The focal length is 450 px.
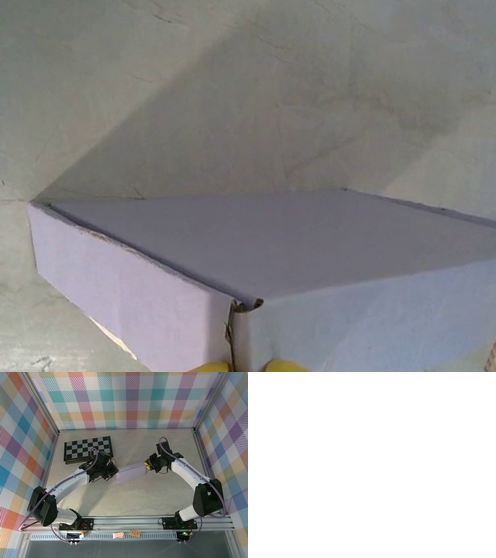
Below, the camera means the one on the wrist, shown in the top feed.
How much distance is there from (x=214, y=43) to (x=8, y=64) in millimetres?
90

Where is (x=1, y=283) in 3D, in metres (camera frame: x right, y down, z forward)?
(-0.099, 0.039, 0.175)

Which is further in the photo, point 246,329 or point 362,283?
point 362,283

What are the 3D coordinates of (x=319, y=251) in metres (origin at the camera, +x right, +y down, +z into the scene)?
(0.021, 0.020, 0.134)

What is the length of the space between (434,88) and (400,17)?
0.226 ft

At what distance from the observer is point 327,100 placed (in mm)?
269

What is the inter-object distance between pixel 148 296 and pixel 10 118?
99mm

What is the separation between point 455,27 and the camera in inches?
13.24

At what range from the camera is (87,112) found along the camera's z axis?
18.3 cm

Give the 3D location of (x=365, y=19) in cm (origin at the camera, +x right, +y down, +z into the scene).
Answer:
(7.0, -9.8, 27.4)

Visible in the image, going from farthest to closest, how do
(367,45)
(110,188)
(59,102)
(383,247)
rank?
(367,45), (110,188), (59,102), (383,247)

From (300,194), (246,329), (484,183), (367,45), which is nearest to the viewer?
(246,329)

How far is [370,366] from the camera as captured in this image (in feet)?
0.398

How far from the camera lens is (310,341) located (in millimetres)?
101

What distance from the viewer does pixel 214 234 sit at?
142 mm

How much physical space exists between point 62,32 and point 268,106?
0.357ft

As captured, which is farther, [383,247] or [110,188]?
[110,188]

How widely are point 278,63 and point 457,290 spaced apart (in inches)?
5.79

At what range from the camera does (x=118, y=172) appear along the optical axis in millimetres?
197

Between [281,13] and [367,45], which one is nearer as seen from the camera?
[281,13]

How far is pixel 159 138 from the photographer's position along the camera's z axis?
0.206 meters

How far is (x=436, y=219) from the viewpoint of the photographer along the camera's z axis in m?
0.216

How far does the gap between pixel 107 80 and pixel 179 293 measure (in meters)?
0.117
